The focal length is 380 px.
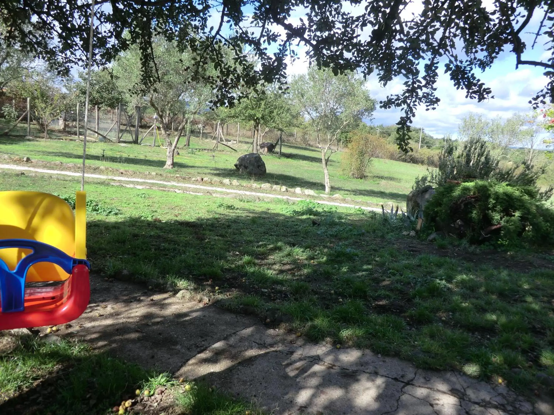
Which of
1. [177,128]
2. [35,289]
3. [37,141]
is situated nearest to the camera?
[35,289]

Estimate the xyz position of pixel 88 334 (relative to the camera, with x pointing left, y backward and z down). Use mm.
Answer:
(1660, -3305, 1115)

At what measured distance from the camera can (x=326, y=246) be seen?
6859 millimetres

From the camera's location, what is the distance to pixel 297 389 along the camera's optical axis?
2764 mm

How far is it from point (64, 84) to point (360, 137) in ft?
66.4

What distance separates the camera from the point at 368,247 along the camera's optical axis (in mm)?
6961

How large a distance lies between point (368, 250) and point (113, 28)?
6.21 metres

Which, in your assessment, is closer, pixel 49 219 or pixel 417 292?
pixel 49 219

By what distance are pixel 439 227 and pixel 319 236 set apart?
264 cm

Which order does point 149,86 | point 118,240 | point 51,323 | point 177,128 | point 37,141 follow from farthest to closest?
point 177,128 > point 37,141 > point 149,86 > point 118,240 > point 51,323

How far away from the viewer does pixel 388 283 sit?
506 centimetres

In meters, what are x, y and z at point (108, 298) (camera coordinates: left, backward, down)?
(1.85, -4.11, 0.99)

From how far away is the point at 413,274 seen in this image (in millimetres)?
5348

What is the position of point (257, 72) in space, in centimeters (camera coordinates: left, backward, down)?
(33, -645, -232)

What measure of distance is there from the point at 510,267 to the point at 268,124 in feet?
85.5

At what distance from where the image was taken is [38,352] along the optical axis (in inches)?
113

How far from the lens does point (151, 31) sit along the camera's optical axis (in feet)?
27.1

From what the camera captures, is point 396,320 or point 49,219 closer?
point 49,219

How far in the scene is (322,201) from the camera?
1508 cm

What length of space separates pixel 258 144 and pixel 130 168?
17.7 m

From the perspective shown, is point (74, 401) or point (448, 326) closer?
point (74, 401)

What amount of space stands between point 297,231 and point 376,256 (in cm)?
213

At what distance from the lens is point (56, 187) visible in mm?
10477
